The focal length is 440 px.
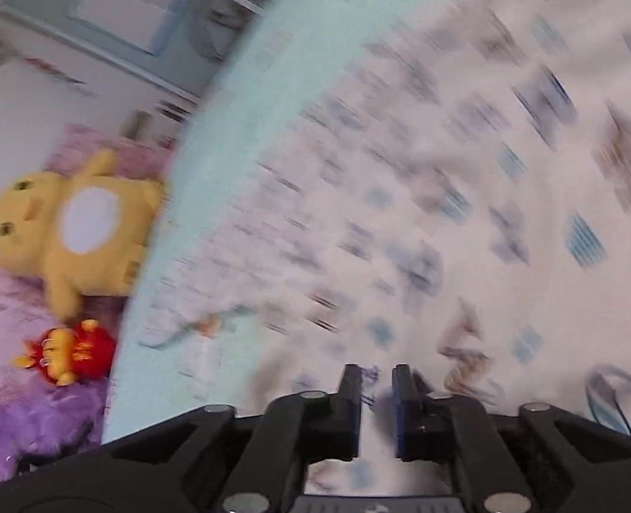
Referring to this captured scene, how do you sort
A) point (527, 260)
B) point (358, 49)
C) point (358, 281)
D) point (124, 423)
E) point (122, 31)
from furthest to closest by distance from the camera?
point (122, 31) > point (124, 423) > point (358, 49) > point (358, 281) > point (527, 260)

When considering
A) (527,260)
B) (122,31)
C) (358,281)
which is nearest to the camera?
(527,260)

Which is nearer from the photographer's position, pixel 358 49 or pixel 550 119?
pixel 550 119

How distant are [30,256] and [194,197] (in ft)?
2.314

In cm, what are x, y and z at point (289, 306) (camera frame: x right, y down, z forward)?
(-1.8, 3.3, 29.1)

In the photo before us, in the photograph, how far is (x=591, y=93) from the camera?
0.136 metres

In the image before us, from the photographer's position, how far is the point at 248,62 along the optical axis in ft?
3.485

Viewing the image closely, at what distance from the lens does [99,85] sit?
211.3 cm

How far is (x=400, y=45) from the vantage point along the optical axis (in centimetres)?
30.3

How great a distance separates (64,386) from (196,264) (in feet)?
2.551

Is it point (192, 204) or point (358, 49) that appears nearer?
point (358, 49)

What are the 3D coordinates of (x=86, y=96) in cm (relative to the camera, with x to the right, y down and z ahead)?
(-123.3, -83.6, 201.6)

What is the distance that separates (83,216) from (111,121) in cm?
105.1

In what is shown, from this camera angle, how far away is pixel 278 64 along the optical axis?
2.207 ft

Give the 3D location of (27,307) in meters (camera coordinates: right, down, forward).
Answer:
(-0.947, 0.152, 1.214)

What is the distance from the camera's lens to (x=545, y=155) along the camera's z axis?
0.480 feet

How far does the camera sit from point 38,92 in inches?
72.05

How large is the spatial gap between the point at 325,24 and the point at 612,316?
54.1 cm

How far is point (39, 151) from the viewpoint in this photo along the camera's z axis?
169.8 centimetres

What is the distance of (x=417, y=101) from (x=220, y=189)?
45.2cm

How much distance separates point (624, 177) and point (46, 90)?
245.9 cm

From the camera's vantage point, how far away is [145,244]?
1.257 m

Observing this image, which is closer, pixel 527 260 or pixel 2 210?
pixel 527 260
